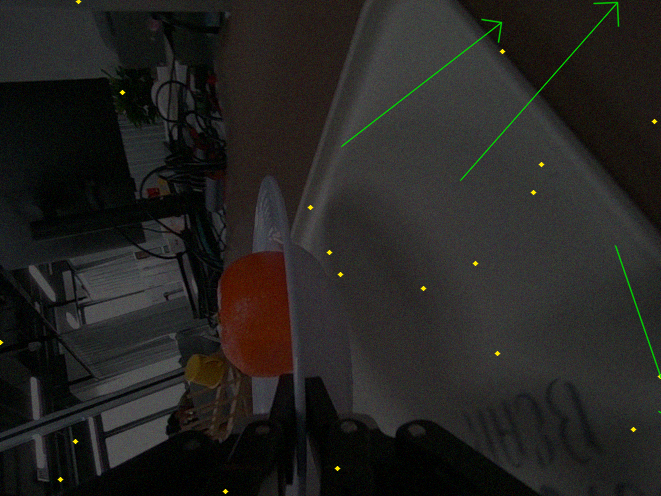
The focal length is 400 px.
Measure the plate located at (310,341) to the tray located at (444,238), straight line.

about 8.1 cm

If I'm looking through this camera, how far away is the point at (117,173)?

about 78.3 cm

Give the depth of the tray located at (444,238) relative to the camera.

about 19.1 cm

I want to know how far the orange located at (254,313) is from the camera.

about 18.6 cm

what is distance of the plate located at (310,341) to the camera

about 16.3 cm

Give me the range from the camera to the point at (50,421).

about 109.2 cm

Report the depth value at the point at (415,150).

about 19.4 cm

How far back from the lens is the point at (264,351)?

about 19.0 cm

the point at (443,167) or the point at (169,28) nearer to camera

the point at (443,167)

